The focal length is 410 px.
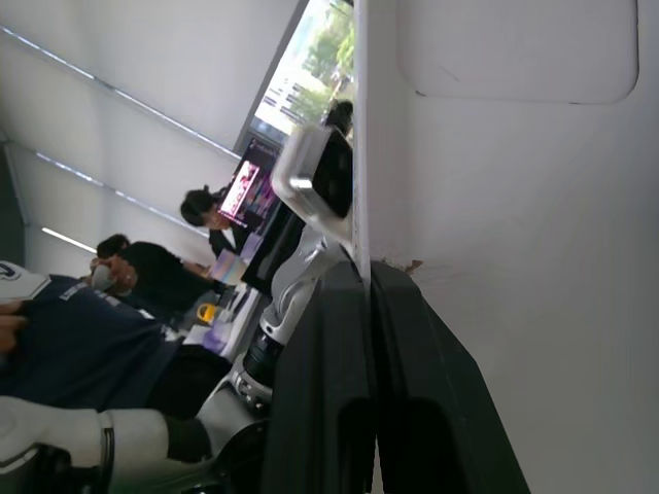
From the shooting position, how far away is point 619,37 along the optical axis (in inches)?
5.48

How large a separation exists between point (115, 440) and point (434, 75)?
0.314 metres

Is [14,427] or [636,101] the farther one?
[14,427]

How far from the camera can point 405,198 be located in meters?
0.123

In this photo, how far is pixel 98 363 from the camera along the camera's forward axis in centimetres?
91.3

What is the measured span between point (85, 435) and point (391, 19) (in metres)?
0.318

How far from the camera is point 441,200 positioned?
0.123 meters

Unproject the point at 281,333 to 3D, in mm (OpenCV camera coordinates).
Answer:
(-34, 71, 329)

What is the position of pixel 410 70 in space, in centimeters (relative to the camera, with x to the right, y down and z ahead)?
(2.8, -5.8, 13.3)

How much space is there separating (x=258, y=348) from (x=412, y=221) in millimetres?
262

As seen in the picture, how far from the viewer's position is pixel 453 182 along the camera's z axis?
125 millimetres

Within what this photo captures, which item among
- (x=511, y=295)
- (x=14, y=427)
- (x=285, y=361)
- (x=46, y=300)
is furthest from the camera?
(x=46, y=300)

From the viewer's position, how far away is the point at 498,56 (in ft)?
0.442

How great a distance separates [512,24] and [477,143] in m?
0.046

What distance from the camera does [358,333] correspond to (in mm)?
68

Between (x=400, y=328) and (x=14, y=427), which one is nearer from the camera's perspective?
(x=400, y=328)

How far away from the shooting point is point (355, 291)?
7.8 cm

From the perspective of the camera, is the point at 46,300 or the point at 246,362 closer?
the point at 246,362

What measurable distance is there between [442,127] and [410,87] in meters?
0.017

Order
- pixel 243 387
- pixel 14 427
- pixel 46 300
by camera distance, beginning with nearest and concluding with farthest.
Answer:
pixel 14 427, pixel 243 387, pixel 46 300

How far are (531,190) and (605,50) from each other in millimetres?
62

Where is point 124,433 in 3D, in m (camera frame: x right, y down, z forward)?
(-0.148, 0.139, 0.298)

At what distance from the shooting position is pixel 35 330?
0.891 metres
